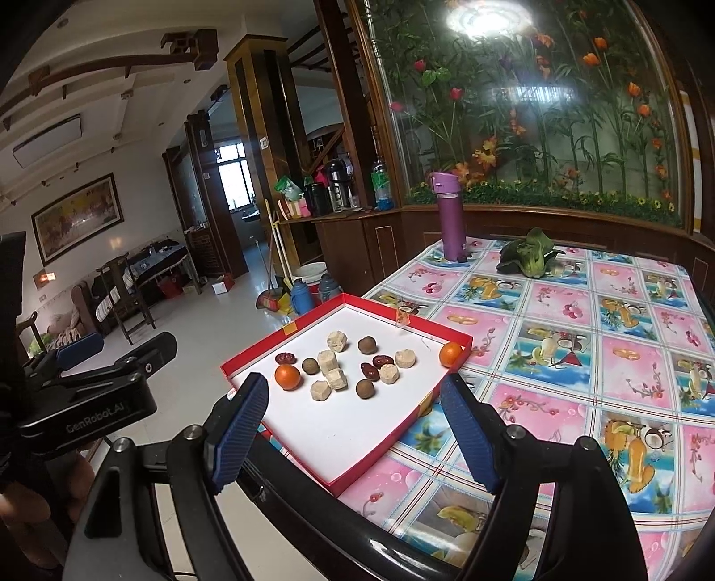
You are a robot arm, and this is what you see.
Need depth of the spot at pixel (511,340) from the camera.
13.7 inches
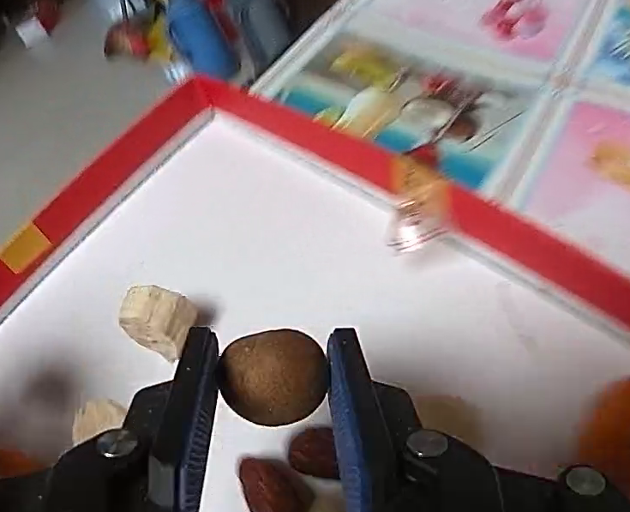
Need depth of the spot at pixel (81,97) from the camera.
77.5 inches
